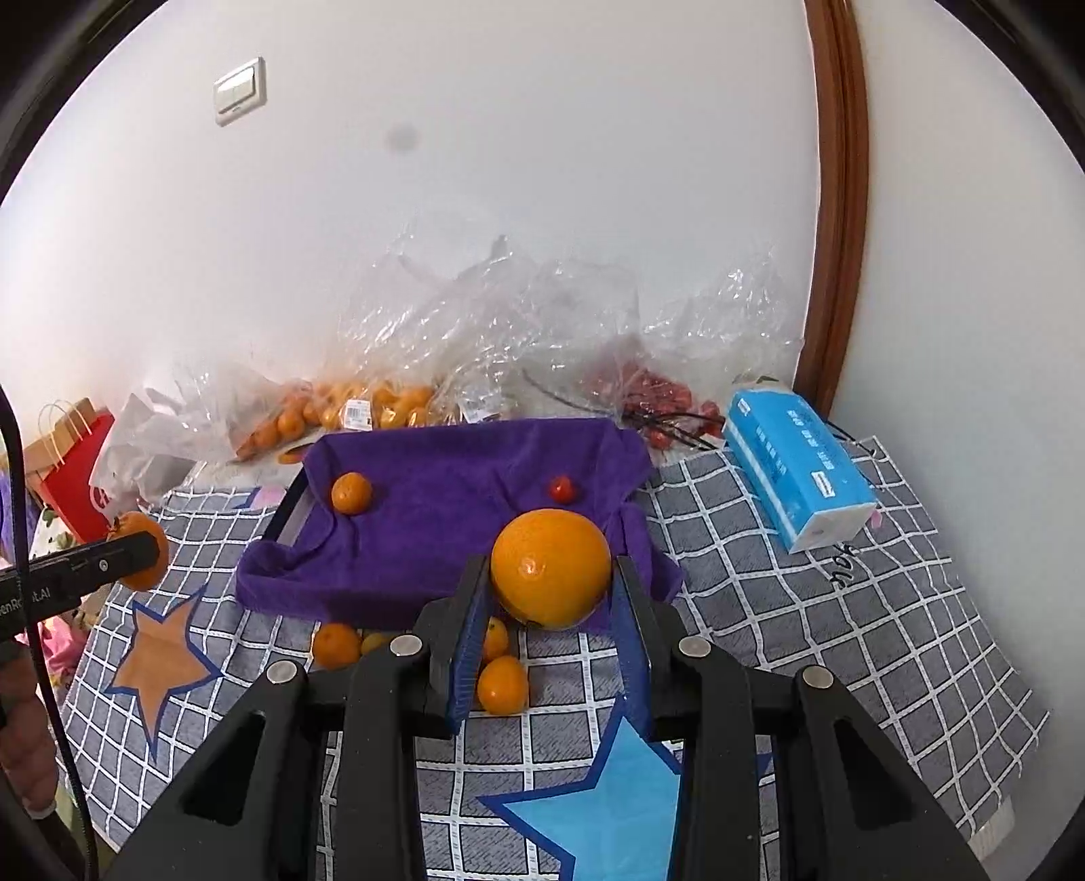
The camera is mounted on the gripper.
comparing the smooth orange at column 551, row 558 and the blue tissue pack, the one that's actually smaller is the smooth orange.
The side of the image the grey checked cloth at column 879, row 610 must move toward to reach the small red fruit at column 563, row 490 is the left.
Judged by distance to the camera, the smooth orange at column 551, row 558 versus the grey checked cloth at column 879, row 610 is closer.
depth from camera, the smooth orange at column 551, row 558 vs the small red fruit at column 563, row 490: closer
